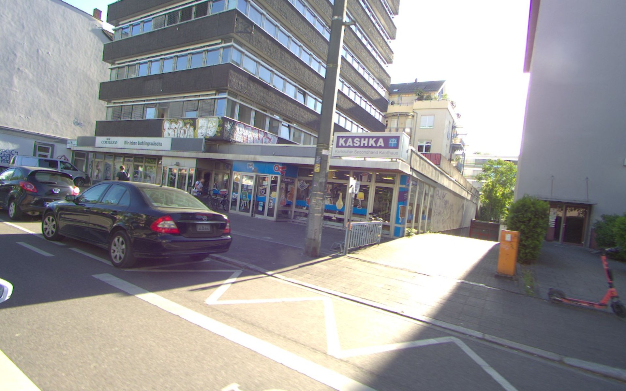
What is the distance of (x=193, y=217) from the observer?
6.01 m

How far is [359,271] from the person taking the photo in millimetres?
7917

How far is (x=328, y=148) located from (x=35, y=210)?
834cm

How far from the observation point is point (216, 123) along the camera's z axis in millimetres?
18793

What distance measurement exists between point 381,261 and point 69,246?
7.78m

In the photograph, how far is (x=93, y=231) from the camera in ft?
19.6

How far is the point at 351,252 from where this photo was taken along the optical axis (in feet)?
31.6

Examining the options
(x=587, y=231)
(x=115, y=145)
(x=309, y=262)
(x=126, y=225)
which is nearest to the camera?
(x=126, y=225)

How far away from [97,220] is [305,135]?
981 inches

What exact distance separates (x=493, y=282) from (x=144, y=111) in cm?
2432

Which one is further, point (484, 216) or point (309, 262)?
point (484, 216)

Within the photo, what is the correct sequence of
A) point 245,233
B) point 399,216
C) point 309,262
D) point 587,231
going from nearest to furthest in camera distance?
point 309,262 → point 245,233 → point 399,216 → point 587,231

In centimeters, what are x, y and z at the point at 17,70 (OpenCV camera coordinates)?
(-2467, -1068, 2673)

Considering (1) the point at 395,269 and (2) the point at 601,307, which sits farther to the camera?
(1) the point at 395,269

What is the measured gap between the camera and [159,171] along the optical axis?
22.8 metres

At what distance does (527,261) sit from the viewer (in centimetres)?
976

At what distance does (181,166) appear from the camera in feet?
63.5

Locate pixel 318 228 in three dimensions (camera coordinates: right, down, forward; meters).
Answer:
(0.10, 0.62, 8.43)

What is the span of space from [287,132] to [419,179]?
42.3 ft

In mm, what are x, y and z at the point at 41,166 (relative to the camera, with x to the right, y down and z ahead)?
(-19821, -2683, 23386)

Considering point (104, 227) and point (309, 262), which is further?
point (309, 262)

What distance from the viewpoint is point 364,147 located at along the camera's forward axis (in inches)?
520

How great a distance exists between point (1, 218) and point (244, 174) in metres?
9.27
